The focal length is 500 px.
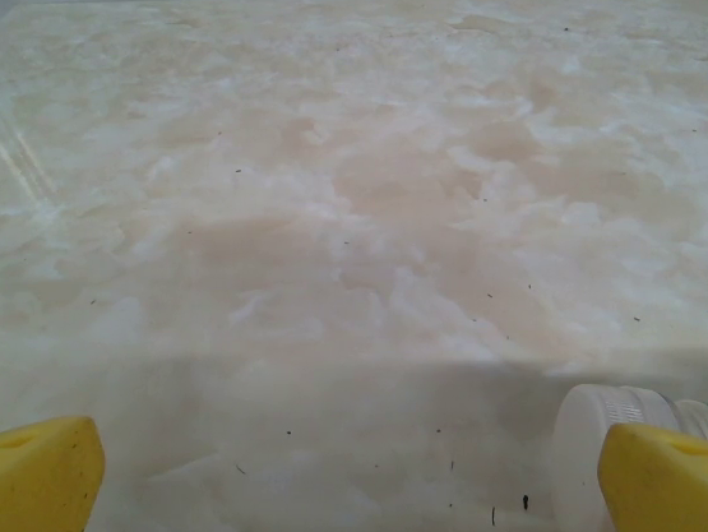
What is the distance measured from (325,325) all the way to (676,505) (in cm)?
12.9

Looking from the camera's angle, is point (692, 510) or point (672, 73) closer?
point (692, 510)

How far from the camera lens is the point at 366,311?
0.633ft

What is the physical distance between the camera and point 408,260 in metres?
0.210

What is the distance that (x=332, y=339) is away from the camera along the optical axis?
185mm

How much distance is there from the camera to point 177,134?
27.2cm

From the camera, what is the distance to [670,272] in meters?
0.204

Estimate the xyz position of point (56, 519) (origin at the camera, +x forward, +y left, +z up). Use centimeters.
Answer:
(8.1, 4.9, -4.2)

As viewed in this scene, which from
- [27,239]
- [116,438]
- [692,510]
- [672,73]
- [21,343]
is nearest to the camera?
[692,510]

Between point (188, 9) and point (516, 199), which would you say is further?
point (188, 9)

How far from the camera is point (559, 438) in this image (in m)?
0.141

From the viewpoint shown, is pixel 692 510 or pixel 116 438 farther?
pixel 116 438

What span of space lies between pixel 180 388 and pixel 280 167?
124 millimetres

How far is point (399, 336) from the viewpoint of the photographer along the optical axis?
186 mm

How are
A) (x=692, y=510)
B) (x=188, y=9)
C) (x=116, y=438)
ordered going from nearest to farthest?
1. (x=692, y=510)
2. (x=116, y=438)
3. (x=188, y=9)

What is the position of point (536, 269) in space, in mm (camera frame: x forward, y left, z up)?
(206, -75, -2)

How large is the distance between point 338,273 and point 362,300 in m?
0.017

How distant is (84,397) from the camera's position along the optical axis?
0.559ft

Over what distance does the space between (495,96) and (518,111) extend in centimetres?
1.9

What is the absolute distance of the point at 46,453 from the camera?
3.07 inches

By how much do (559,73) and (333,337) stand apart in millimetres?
236

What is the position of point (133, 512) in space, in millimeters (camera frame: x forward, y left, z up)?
(146, 65, -73)

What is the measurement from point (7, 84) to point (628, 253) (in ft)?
1.208
